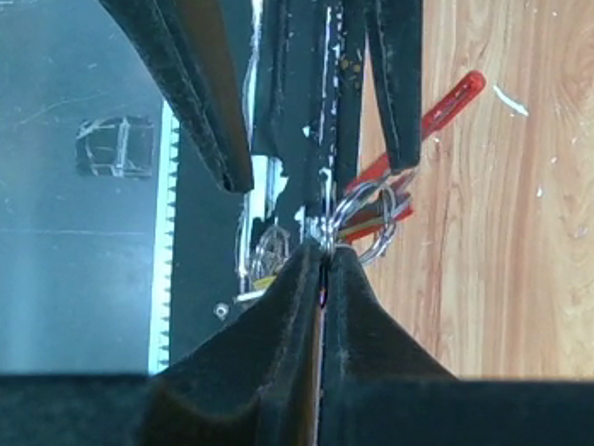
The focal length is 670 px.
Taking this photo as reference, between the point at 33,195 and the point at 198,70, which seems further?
the point at 33,195

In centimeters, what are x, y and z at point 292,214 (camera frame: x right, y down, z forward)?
(-0.2, -0.7, 50.3)

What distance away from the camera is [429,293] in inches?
19.59

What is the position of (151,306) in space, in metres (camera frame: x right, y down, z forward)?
(-0.109, 0.062, 0.518)

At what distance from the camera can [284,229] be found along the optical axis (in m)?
0.505

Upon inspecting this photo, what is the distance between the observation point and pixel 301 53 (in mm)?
493

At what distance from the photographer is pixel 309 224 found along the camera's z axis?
1.644ft

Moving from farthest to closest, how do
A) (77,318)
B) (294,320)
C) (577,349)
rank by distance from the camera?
(77,318) > (577,349) > (294,320)

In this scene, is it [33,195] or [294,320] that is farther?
[33,195]

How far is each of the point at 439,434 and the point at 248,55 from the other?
0.483 metres

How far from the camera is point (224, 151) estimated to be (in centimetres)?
12.3

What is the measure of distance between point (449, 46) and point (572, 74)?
3.72 inches

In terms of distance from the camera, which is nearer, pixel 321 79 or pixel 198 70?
pixel 198 70

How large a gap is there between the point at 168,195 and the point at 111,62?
10.9 centimetres

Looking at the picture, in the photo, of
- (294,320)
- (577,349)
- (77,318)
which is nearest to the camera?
(294,320)

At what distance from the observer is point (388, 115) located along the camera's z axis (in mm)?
116

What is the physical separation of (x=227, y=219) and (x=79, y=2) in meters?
0.198

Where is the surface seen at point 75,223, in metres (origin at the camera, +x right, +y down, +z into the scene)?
(-0.166, -0.001, 0.518)

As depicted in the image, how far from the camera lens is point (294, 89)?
19.51 inches

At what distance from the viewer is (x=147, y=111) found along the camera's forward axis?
50.6cm

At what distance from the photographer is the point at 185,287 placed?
51.4 centimetres

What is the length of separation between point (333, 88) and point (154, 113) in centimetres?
13.6

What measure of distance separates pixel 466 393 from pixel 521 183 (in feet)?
1.575
